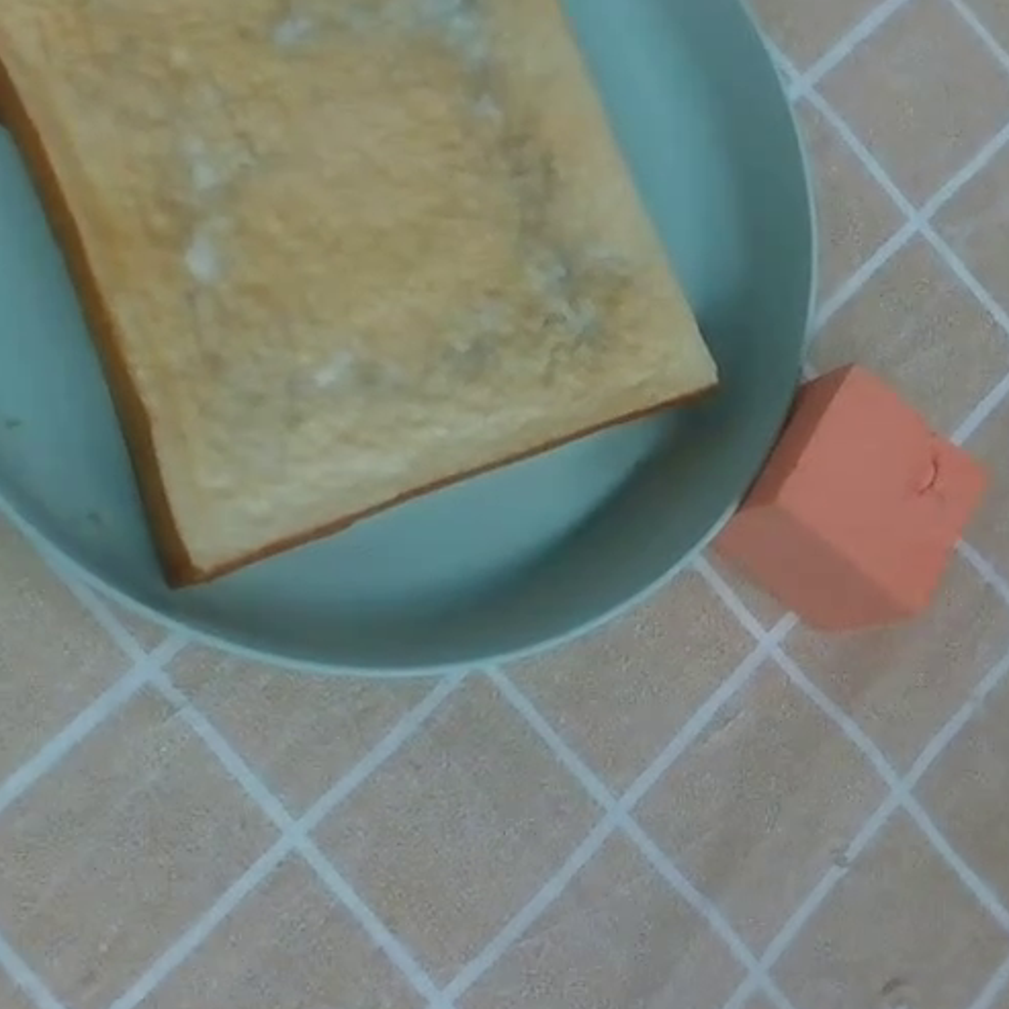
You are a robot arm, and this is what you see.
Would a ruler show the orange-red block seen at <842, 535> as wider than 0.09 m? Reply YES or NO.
NO.
